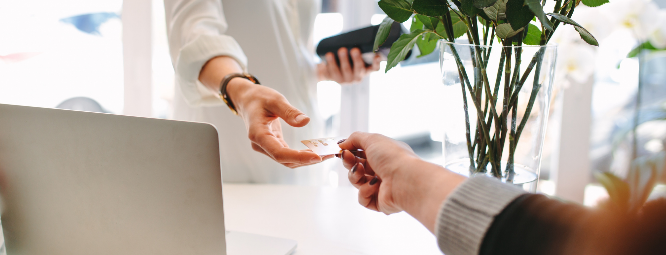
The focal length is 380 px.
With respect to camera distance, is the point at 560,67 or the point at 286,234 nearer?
the point at 286,234

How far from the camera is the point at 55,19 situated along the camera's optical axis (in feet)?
5.71

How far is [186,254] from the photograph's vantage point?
0.46 meters

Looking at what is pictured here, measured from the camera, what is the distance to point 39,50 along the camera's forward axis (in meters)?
1.71

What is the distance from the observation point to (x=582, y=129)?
1943 mm

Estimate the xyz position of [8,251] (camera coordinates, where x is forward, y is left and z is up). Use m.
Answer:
(0.55, 0.47, -0.18)

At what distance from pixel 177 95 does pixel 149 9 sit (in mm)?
869

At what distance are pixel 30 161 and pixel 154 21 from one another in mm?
1572

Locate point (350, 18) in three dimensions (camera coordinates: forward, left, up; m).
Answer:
(2.05, -0.09, 0.59)

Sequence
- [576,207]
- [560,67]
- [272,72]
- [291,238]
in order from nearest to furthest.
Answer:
[576,207]
[291,238]
[560,67]
[272,72]

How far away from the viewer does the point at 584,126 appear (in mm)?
1938

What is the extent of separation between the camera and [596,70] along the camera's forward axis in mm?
1898

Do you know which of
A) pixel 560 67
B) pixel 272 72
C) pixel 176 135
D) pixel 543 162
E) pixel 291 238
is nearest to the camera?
pixel 176 135

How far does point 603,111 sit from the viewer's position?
1954 millimetres

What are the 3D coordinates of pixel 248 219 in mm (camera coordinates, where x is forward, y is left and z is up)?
(801, 180, -196)

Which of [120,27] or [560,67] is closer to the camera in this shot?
[560,67]

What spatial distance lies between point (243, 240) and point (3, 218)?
34 cm

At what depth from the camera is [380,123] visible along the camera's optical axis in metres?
2.21

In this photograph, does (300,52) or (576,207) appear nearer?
(576,207)

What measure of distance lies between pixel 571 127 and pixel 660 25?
4.26ft

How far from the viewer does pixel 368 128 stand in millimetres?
2139

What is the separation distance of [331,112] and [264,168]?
1.05 m

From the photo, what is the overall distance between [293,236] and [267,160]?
49cm
